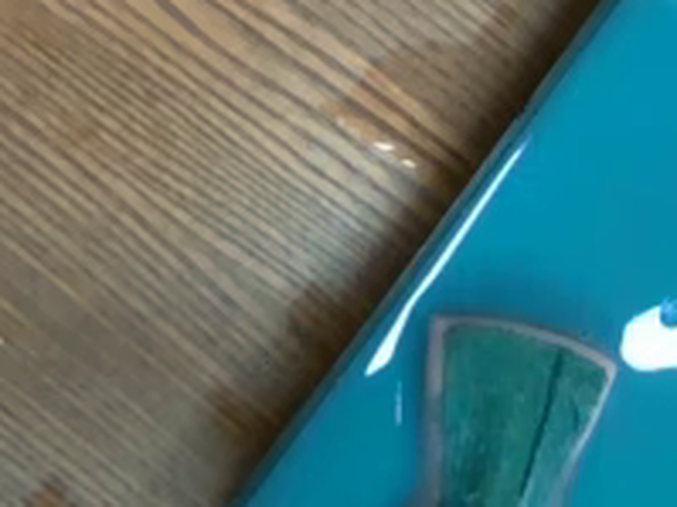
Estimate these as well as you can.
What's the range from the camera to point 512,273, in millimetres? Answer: About 318 mm
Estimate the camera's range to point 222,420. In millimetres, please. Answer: About 315 mm
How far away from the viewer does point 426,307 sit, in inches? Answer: About 12.4 in
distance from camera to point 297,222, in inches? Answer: About 12.5 in
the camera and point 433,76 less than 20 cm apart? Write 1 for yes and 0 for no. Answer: 0
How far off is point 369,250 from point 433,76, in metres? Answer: About 0.054 m
